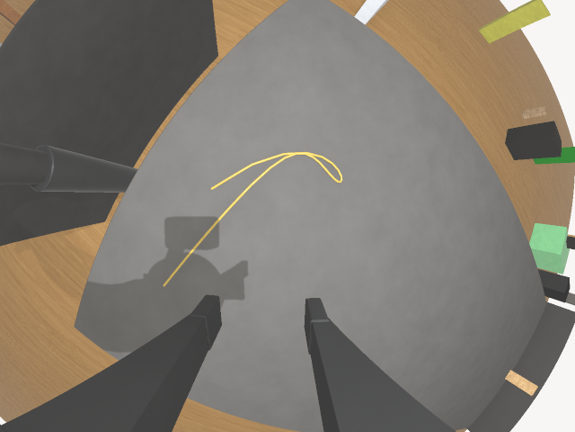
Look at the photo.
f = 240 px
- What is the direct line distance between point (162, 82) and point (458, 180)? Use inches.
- ~37.3 inches
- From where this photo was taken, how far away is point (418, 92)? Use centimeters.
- Estimated at 41.4 centimeters.
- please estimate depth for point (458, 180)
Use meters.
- Estimated at 0.452 meters.
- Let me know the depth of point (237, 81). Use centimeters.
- The camera is 34.6 centimeters from point (237, 81).
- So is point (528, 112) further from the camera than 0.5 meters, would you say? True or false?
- True.
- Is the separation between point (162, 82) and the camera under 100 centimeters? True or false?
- True.
